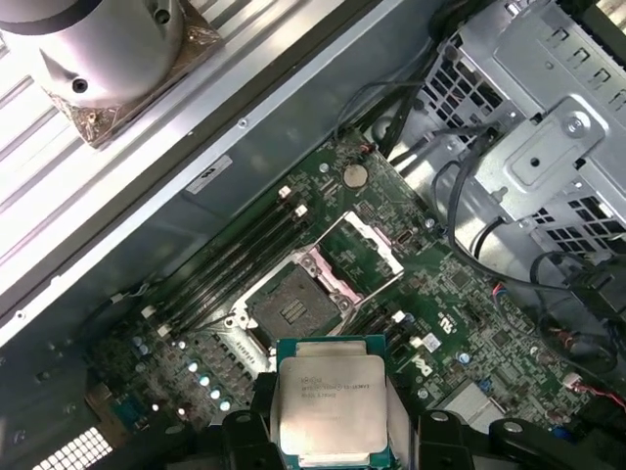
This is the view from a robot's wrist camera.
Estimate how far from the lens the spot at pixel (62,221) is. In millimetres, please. 359 millimetres
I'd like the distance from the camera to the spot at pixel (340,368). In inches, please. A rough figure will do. 6 inches
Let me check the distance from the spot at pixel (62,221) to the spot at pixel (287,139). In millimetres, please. 240 millimetres
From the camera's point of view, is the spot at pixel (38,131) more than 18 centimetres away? Yes
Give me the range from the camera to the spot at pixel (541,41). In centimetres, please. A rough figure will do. 25 centimetres
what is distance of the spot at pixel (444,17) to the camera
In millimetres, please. 268 millimetres
